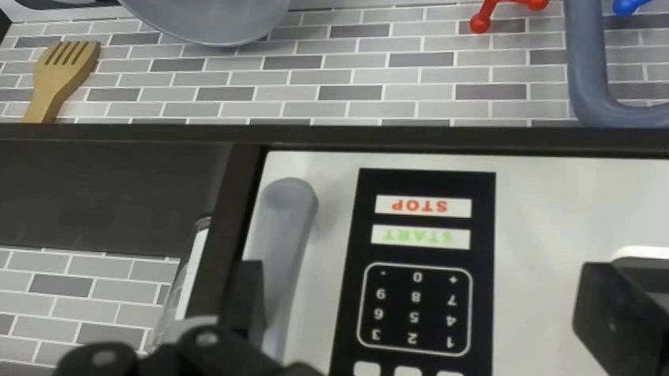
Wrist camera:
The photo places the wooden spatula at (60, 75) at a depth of 445 mm.
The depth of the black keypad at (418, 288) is 186 mm.
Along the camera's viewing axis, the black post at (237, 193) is 214 mm out.
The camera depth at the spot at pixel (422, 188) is 203 mm.
